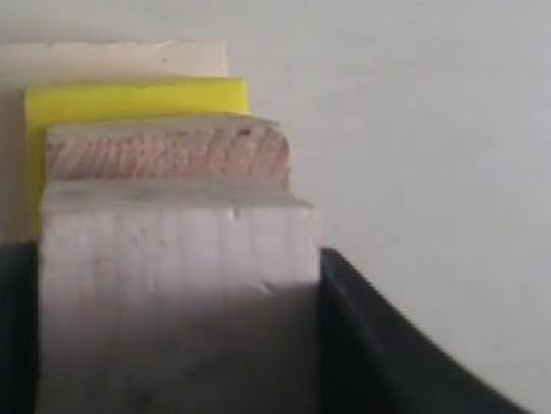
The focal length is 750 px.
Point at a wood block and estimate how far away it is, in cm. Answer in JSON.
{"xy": [179, 281], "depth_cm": 10.3}
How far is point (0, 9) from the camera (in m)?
0.325
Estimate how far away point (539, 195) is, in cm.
37.2
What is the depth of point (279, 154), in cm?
15.5
